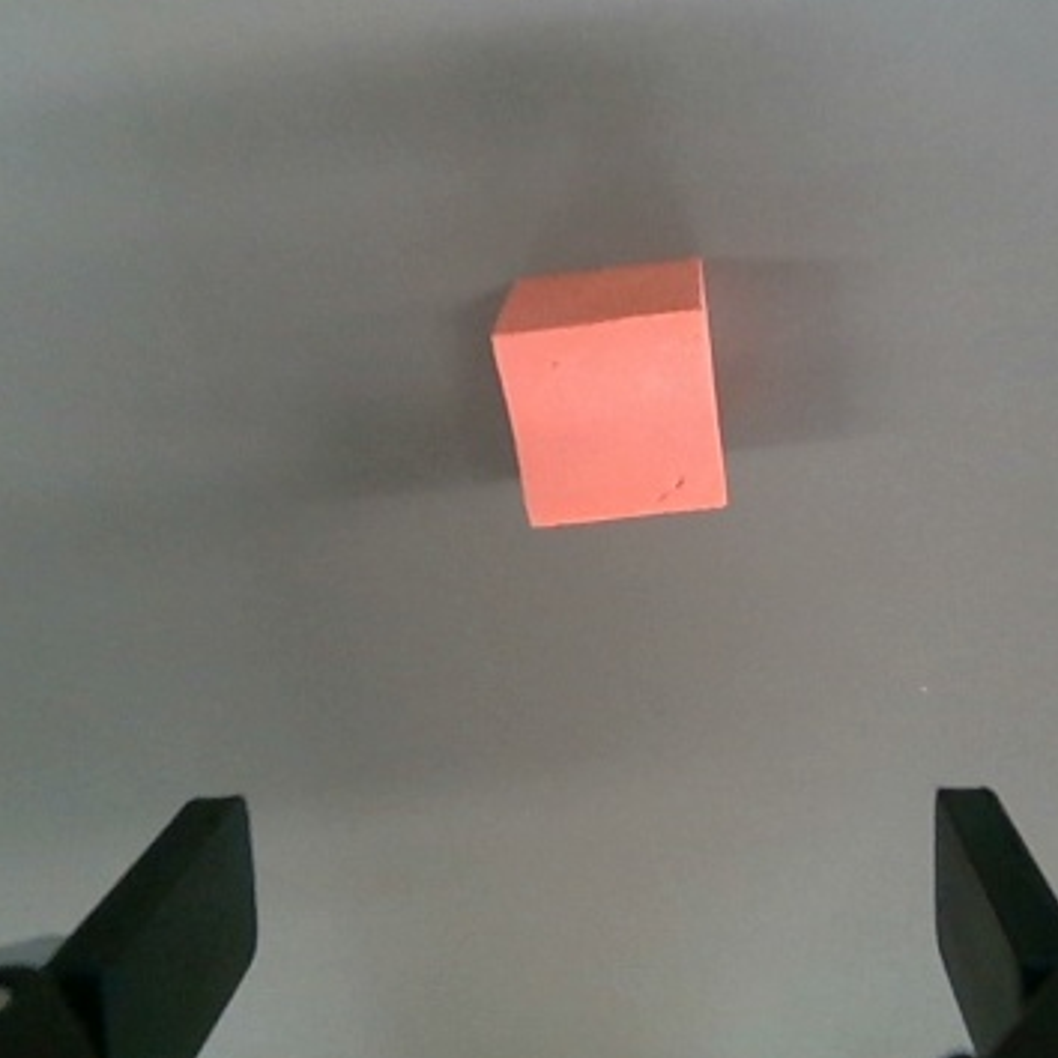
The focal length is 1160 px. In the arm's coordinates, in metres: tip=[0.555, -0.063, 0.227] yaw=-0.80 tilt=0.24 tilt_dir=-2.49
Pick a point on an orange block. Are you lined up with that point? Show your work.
Orange block: pixel (608, 396)
Spot straight below the gripper: (643, 387)
Offset right in the picture: about -0.010 m
Offset up in the picture: about -0.002 m
Picture right, in the arm's axes = (cos(yaw), sin(yaw)) = (cos(-0.80), sin(-0.80)) = (0.697, -0.717)
Picture up, in the arm's axes = (-sin(yaw), cos(yaw)) = (0.717, 0.697)
Move = offset right * picture right + offset up * picture up = -0.010 * (0.697, -0.717) + (-0.002) * (0.717, 0.697) = (-0.008, 0.006) m
New position = tip + move = (0.555, -0.063) + (-0.008, 0.006) = (0.547, -0.057) m
Length of the move = sqrt((-0.008)^2 + 0.006^2) = 0.010 m
Lined up (within 0.02 m)? 0.010 < 0.02, so yes
